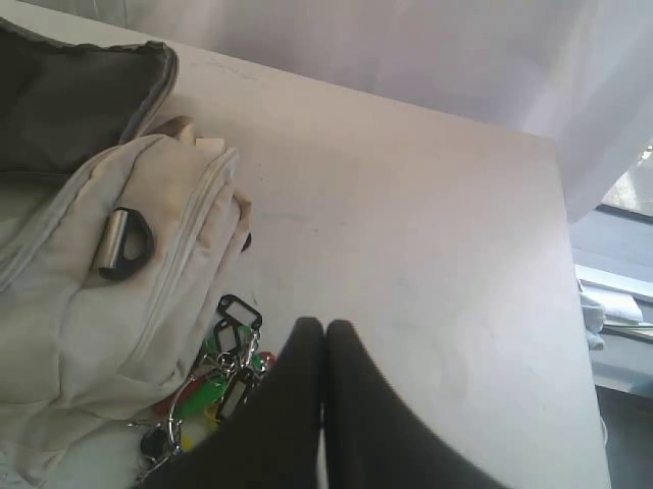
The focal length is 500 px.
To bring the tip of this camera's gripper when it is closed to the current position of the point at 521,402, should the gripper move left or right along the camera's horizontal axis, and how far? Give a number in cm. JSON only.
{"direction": "right", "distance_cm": 18.4}

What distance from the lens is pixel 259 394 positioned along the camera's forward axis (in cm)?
8.2

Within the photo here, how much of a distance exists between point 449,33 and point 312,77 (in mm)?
215

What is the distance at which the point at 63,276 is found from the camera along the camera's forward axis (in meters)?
0.31

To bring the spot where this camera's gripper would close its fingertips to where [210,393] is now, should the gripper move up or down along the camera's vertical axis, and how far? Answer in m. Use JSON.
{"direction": "down", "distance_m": 0.109}

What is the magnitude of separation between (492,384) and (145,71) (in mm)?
460

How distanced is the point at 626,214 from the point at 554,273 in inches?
50.33

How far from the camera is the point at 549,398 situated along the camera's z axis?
1.573 feet

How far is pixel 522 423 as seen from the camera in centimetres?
46.1

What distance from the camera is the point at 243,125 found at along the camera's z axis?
64.2 centimetres

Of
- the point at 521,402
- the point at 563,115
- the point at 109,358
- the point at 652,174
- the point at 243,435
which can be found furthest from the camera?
the point at 652,174

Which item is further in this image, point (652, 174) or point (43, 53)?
point (652, 174)

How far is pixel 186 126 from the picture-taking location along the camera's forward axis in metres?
0.46

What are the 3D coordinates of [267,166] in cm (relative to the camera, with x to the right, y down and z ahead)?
(-7.0, -6.8, 60.6)

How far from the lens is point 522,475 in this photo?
0.43 meters

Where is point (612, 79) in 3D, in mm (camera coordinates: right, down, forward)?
(389, -194, 687)

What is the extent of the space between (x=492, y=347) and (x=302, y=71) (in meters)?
0.50

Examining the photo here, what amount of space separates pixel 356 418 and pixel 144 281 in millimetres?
277

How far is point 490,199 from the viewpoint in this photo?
2.071ft

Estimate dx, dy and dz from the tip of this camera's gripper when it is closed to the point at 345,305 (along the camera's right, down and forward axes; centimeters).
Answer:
(2.1, 5.1, 38.7)

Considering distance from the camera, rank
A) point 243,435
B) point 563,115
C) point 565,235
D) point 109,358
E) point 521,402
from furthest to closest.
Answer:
1. point 563,115
2. point 565,235
3. point 521,402
4. point 109,358
5. point 243,435

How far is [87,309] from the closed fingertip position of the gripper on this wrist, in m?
0.23

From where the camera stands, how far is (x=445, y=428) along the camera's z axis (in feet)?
1.47

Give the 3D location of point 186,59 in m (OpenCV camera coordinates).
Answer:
(-0.194, -0.228, 0.705)

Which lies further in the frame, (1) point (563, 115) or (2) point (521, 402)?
(1) point (563, 115)

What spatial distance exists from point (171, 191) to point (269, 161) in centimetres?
26.5

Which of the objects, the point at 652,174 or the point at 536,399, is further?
the point at 652,174
